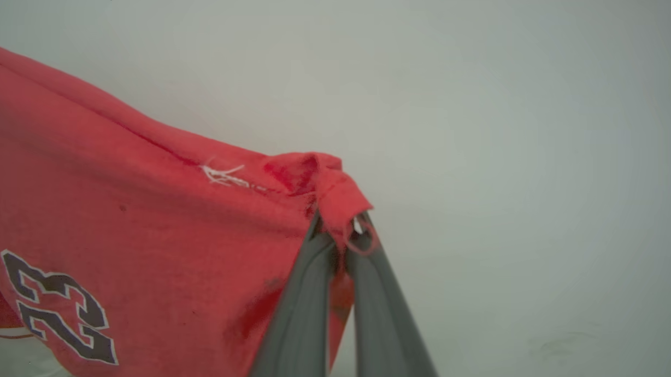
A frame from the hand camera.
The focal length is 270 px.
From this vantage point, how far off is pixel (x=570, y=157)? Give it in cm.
I'd estimate 28.5 centimeters.
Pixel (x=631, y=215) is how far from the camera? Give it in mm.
Close to 295 millimeters.
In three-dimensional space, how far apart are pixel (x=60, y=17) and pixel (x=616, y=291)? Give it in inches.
My estimate is 31.7 inches.
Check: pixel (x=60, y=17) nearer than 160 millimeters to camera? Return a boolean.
false
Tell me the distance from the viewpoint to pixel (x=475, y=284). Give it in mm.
Close to 354 millimeters.
